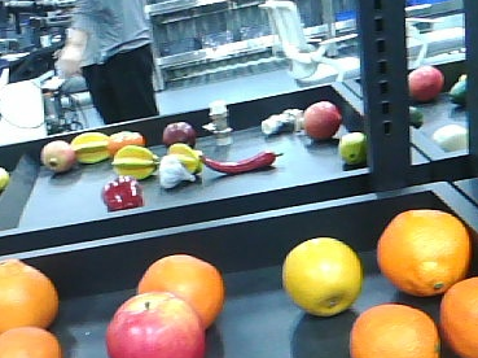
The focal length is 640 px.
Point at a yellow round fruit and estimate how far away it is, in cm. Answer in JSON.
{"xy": [323, 275], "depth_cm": 66.0}
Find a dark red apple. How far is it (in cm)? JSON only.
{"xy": [156, 336], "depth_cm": 58.3}
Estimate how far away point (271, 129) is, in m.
1.464
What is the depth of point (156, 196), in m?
1.216
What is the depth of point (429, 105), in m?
1.431
